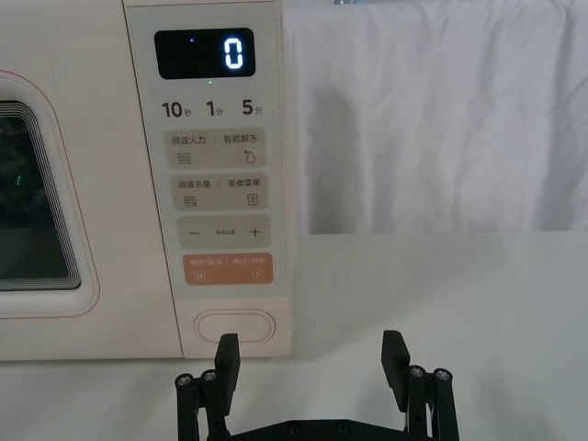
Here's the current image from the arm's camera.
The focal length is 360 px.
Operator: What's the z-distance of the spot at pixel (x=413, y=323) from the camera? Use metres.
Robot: 0.324m
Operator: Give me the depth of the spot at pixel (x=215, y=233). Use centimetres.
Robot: 23.0cm
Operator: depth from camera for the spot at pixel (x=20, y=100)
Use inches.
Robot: 8.0in
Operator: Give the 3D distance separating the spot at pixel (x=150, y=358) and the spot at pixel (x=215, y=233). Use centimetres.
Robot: 13.1cm
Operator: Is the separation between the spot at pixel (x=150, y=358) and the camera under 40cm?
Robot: yes
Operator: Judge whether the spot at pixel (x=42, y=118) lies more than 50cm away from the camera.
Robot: no
